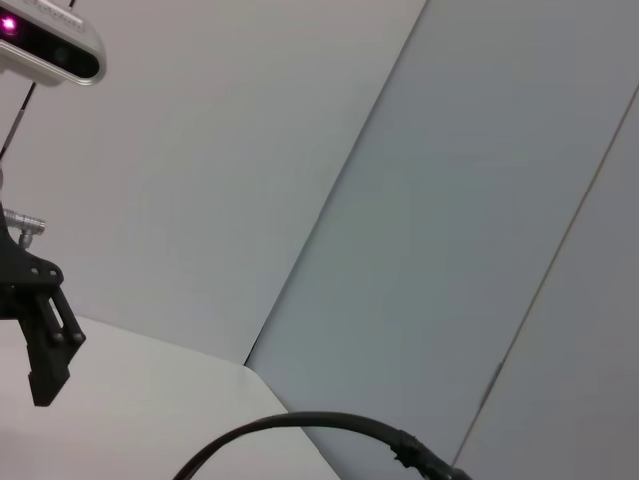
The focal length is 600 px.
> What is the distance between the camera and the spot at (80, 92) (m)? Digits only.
0.695
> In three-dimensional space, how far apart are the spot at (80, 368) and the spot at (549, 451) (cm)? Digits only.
45.7
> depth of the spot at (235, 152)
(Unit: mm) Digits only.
795
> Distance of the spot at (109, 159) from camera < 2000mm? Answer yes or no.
yes
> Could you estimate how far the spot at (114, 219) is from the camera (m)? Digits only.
0.755
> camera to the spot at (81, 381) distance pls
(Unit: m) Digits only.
0.599
